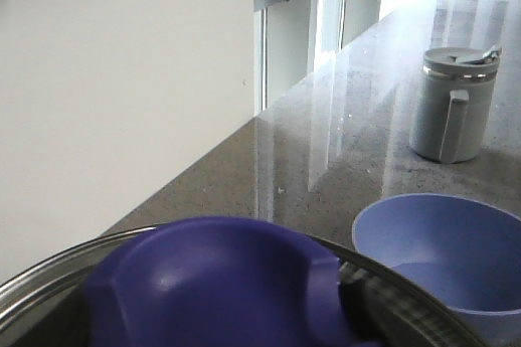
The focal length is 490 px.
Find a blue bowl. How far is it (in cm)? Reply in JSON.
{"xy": [220, 334], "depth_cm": 10.0}
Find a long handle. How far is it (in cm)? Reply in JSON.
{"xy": [458, 110], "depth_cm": 58.4}
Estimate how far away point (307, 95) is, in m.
0.854
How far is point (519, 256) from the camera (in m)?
0.405
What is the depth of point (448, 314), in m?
0.182
